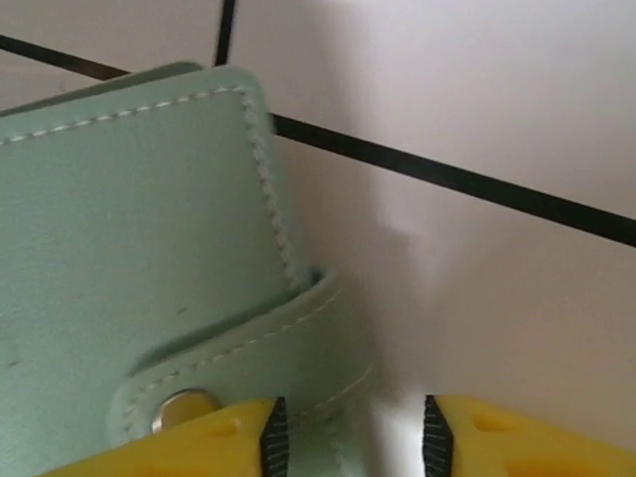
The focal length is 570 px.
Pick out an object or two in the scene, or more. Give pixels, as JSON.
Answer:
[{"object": "strap", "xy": [300, 362]}]

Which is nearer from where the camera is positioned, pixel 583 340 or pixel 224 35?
pixel 583 340

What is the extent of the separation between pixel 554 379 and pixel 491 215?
2.9 cm

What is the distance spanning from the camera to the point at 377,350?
111 mm

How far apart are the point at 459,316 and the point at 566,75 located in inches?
1.72

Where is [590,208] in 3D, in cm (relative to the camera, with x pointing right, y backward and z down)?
(4.2, -8.5, -0.5)

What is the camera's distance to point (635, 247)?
83 mm

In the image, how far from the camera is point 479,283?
0.097m

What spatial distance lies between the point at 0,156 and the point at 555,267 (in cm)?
8.5

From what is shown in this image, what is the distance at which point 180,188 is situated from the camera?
89 mm

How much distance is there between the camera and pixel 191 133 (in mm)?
88

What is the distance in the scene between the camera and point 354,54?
0.102 meters

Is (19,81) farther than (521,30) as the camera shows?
Yes

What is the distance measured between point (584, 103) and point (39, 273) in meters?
0.085

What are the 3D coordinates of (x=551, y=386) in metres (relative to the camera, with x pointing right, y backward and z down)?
(0.039, -0.094, 0.025)

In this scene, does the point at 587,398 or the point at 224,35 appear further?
the point at 224,35

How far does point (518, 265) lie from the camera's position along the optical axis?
93 mm

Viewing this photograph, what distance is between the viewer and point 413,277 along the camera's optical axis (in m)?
0.104
